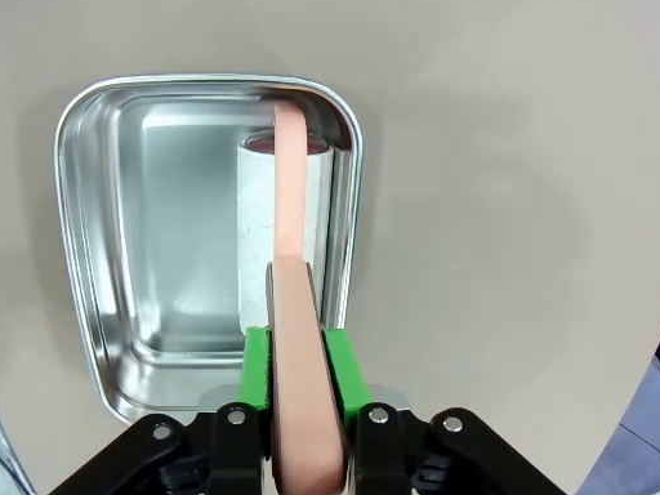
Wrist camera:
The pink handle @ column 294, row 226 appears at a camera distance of 19.0 centimeters.
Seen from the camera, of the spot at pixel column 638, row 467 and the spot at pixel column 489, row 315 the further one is the spot at pixel column 638, row 467.
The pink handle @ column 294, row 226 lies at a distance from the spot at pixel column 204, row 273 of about 9.3 centimeters.
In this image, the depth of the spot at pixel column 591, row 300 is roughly 32.8 centimeters.
